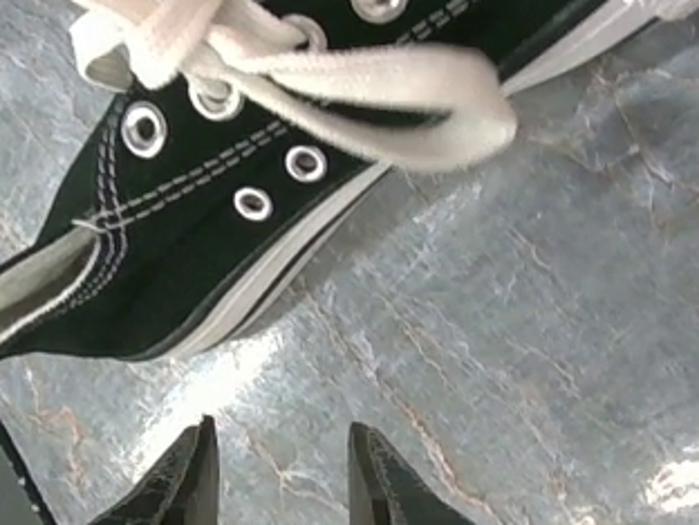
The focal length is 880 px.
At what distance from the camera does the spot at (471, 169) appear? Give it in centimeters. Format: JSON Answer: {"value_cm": 20.7}
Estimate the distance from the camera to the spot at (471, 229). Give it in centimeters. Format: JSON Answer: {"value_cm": 20.9}
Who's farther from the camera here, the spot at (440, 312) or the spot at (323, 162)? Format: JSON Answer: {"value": "spot at (440, 312)"}
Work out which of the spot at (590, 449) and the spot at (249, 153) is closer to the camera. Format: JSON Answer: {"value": "spot at (249, 153)"}
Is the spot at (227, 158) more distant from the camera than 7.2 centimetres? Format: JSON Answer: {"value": true}
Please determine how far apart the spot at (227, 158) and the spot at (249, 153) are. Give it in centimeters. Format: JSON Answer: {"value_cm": 0.5}
